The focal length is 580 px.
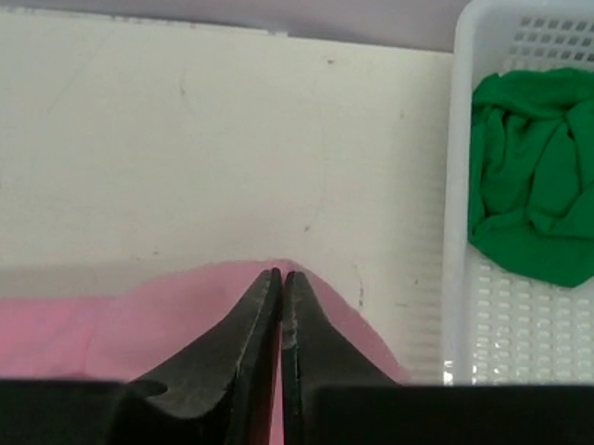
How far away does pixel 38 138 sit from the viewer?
0.50 m

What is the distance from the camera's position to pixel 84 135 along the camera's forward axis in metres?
0.50

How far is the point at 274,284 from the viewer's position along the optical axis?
13.7 cm

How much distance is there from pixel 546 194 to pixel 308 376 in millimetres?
398

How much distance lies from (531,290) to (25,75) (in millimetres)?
472

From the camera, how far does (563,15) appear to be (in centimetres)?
41.6

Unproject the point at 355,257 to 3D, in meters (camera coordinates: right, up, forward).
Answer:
(0.047, -0.028, 0.462)

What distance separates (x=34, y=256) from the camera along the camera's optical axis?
1.536 feet

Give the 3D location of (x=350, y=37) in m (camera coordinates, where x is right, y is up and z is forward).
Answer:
(0.050, 0.171, 0.530)

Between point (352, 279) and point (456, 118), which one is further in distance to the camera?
point (352, 279)

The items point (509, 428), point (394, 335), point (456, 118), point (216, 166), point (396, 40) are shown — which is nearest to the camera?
point (509, 428)

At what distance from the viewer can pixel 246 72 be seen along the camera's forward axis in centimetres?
51.4

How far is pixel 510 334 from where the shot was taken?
1.439ft

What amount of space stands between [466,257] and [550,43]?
0.18 meters

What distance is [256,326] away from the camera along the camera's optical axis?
0.348 ft

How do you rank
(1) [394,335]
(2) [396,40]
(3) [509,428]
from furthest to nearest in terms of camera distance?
1. (2) [396,40]
2. (1) [394,335]
3. (3) [509,428]

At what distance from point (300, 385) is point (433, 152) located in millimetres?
433

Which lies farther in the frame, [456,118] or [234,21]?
[234,21]

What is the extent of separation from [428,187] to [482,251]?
0.240 feet

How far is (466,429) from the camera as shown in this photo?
3.3 centimetres

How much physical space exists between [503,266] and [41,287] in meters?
0.36

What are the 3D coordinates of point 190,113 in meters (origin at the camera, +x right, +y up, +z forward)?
(-0.093, 0.095, 0.503)

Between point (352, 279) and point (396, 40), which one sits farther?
point (396, 40)
